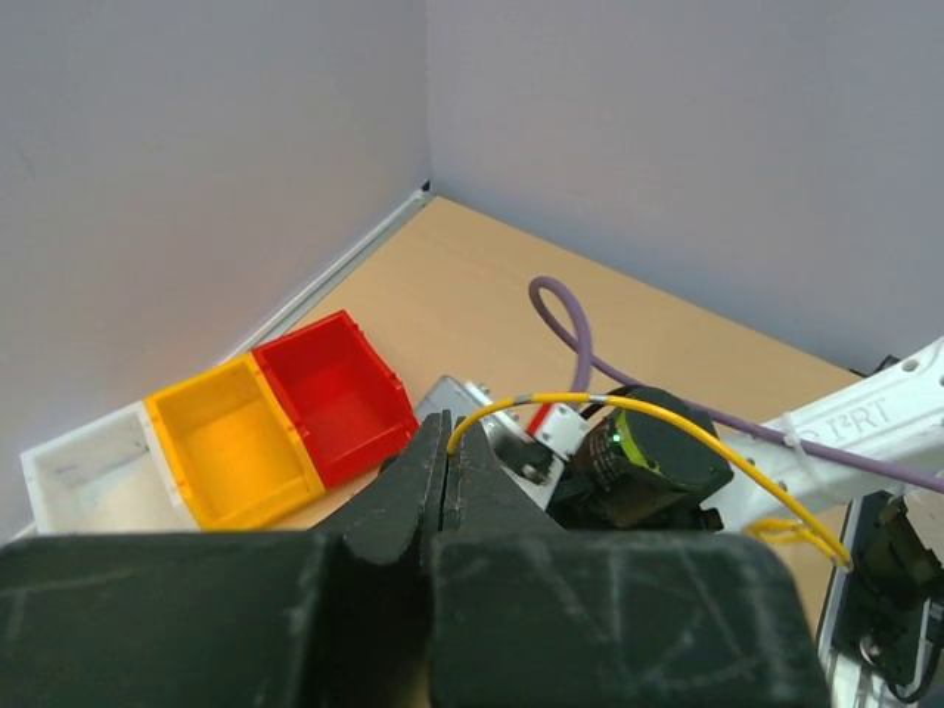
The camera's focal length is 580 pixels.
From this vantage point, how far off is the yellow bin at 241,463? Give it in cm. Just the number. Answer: 65.6
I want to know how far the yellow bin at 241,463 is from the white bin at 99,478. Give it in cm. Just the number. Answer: 15.3
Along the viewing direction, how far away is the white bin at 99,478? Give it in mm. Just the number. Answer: 636
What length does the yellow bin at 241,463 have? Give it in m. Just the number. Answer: 0.182
